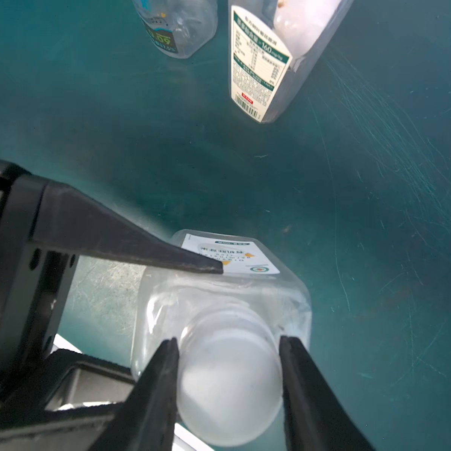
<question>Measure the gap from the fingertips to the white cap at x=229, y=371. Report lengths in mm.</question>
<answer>13</answer>
